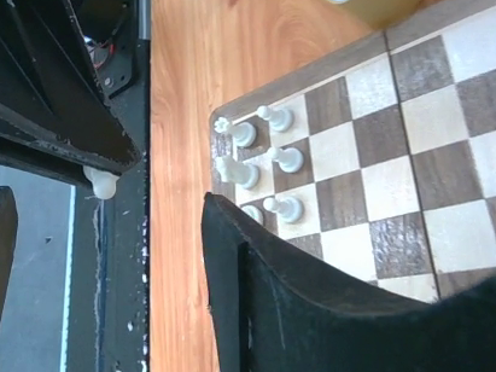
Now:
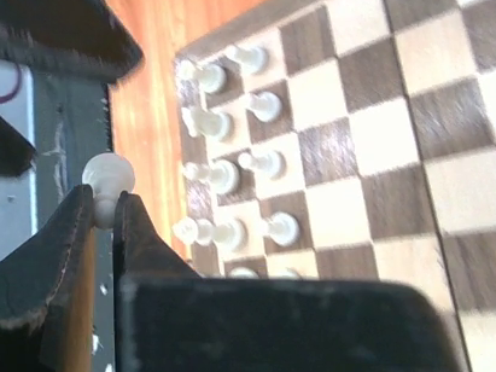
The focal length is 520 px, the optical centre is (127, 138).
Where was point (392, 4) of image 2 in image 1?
[400, 77]
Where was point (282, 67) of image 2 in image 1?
[306, 126]
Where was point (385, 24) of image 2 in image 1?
[394, 94]
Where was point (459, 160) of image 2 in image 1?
[452, 208]
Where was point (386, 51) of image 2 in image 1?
[394, 116]
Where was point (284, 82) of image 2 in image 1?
[306, 140]
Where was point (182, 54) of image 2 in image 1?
[218, 113]
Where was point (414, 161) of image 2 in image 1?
[415, 209]
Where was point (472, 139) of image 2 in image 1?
[463, 191]
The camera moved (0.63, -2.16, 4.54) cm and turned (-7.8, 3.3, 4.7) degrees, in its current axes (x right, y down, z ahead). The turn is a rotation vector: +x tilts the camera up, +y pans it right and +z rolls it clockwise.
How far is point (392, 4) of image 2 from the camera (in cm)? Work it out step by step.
Match in image 1: (400, 77)
Lens distortion: small
With the camera's turn undone = (400, 77) rotated by (7.8, -3.3, -4.7) degrees = (361, -15)
Shift in x = 361 − 392 = -31 px
Pixels from centre = 361 − 127 = 234 px
Depth = (focal length × move right − pixels from centre × move ahead) ÷ shift = (520 × 0.63 − 234 × 4.54) ÷ (-31) = (327.6 − 1062.36) ÷ (-31) = -734.76 ÷ (-31) = 23.7 cm
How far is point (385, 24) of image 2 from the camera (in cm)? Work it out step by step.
Match in image 1: (394, 94)
Lens distortion: small
With the camera's turn undone = (394, 94) rotated by (7.8, -3.3, -4.7) degrees = (356, 3)
Shift in x = 356 − 385 = -29 px
Pixels from centre = 356 − 127 = 229 px
Depth = (focal length × move right − pixels from centre × move ahead) ÷ shift = (520 × 0.63 − 229 × 4.54) ÷ (-29) = (327.6 − 1039.66) ÷ (-29) = -712.06 ÷ (-29) = 24.6 cm
